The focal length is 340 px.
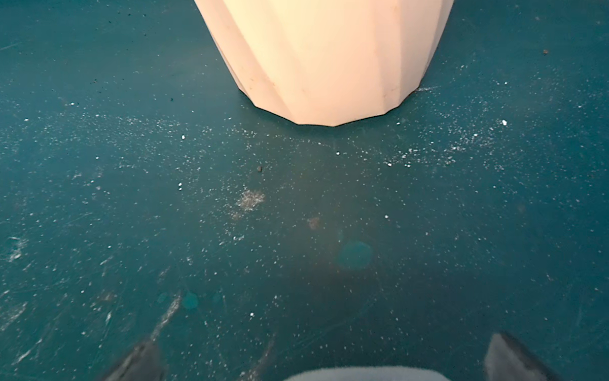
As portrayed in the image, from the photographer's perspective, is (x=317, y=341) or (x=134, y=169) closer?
(x=317, y=341)

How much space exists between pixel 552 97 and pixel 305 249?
19.9 cm

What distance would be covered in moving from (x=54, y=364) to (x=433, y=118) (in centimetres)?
24.3

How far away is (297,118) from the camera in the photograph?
219 millimetres

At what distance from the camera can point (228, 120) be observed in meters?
0.240

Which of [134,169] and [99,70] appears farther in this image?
[99,70]

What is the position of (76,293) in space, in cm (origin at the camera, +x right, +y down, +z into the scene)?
(-11.6, 4.9, 18.1)

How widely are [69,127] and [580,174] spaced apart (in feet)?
1.108

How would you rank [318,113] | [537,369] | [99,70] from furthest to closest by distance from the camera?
[99,70] > [318,113] > [537,369]

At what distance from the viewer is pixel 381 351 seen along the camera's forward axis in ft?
0.509

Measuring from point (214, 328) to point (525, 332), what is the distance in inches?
5.58

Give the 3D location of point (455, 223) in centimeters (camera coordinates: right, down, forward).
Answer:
(8.2, 1.6, 18.5)

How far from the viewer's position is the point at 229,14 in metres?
0.158

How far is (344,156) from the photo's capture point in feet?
0.706

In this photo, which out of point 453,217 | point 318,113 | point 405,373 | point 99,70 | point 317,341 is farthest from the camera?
point 99,70

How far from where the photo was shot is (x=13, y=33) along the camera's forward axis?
1.069 feet

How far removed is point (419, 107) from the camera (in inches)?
9.17

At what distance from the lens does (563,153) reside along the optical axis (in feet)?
0.668

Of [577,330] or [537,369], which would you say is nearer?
[537,369]

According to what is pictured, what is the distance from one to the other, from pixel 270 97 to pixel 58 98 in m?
0.181

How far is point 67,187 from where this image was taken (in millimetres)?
218

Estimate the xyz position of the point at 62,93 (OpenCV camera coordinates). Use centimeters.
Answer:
(-19.2, -7.2, 27.0)

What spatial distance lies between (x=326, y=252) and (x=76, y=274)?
0.133 metres
